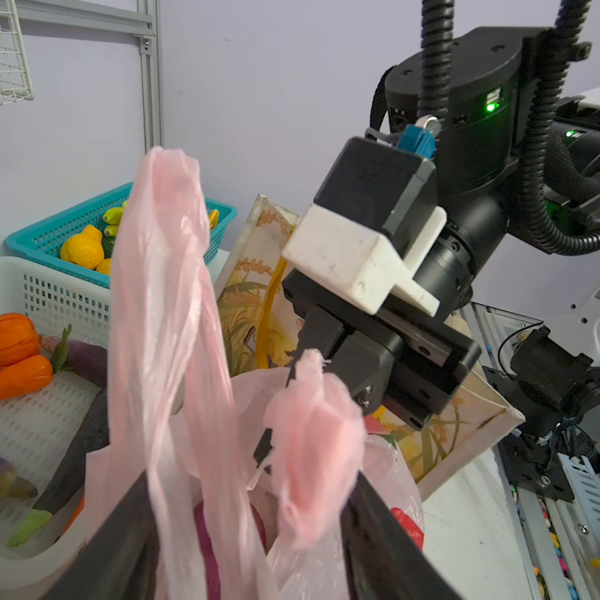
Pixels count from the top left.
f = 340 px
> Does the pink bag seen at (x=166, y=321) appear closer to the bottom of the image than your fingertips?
No.
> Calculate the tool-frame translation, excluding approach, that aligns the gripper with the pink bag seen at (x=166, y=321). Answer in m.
Move 0.023 m left and 0.040 m up.
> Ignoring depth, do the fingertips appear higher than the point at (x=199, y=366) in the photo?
No.
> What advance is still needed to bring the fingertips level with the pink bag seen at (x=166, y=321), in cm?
1.9 cm more.
